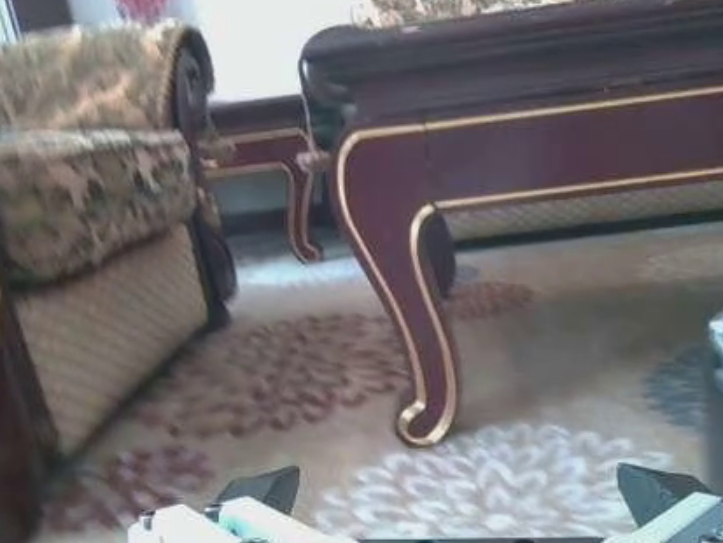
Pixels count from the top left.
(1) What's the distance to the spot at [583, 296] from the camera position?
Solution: 1431 millimetres
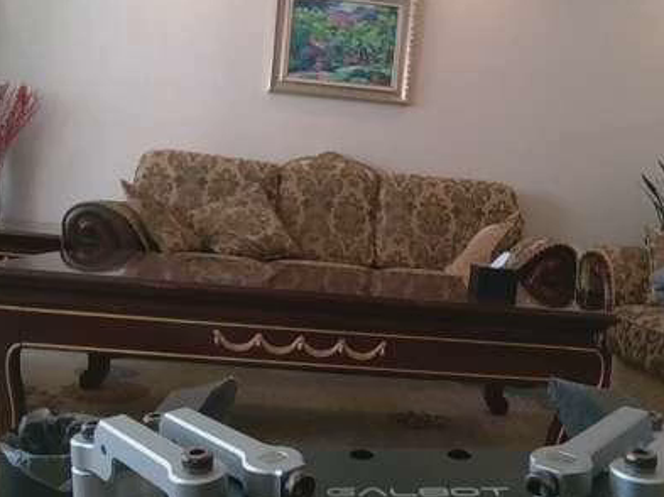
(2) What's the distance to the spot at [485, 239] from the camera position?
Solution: 3197 millimetres
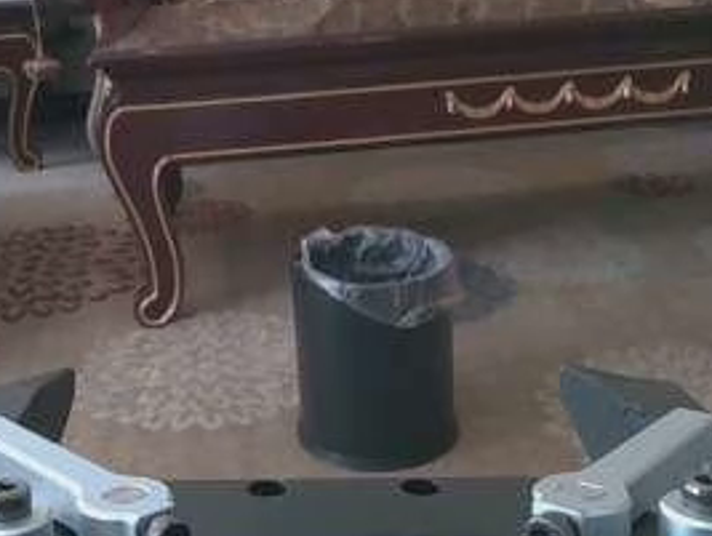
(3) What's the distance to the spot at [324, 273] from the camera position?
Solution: 1513 millimetres
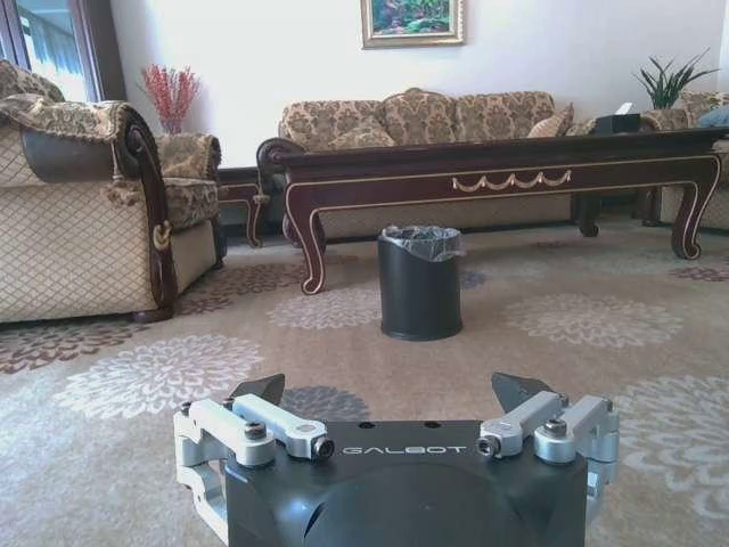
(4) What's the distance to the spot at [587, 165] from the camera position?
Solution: 1675 millimetres
